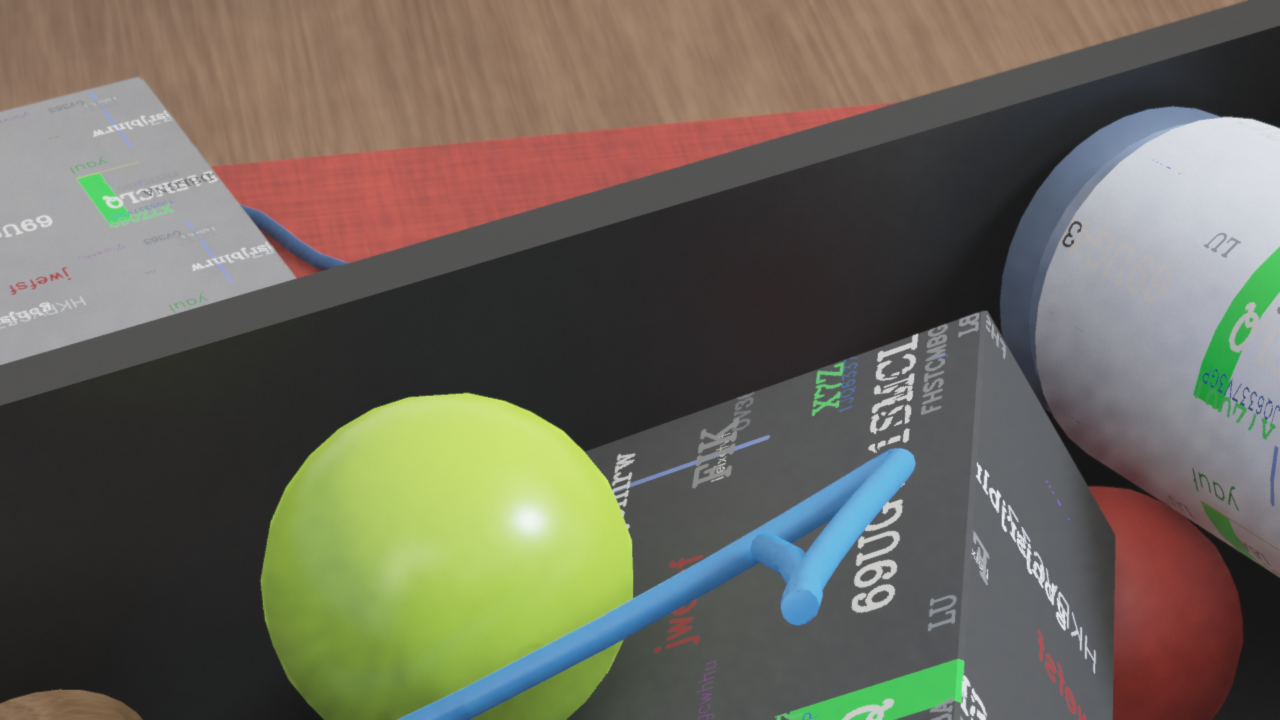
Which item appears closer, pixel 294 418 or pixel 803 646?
pixel 803 646

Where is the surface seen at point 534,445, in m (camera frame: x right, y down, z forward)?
(-0.018, 0.015, 0.630)

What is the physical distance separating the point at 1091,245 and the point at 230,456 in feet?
0.591

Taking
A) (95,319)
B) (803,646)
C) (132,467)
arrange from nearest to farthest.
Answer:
(803,646), (132,467), (95,319)

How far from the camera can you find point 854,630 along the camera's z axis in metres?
0.632

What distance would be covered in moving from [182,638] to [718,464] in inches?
4.47

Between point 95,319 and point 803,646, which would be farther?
point 95,319

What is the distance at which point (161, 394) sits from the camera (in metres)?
0.679

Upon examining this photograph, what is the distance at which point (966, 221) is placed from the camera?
762 mm

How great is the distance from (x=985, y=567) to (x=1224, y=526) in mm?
90

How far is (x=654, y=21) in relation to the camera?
2735 mm

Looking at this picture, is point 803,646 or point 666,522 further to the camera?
point 666,522

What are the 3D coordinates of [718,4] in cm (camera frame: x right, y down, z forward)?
(6.0, -27.1, 275.7)

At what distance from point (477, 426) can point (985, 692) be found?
3.90 inches

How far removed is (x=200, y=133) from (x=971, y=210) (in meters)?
1.884

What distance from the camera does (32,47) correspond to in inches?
105.85

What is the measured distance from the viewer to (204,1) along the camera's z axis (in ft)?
9.009

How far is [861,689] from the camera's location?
24.35 inches

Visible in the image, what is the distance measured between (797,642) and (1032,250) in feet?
0.481

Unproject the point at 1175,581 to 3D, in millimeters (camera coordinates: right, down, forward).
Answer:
(107, 44, 724)

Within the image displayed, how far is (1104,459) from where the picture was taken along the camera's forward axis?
0.751 m

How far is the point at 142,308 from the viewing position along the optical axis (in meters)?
0.834

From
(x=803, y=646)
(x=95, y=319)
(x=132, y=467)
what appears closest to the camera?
(x=803, y=646)
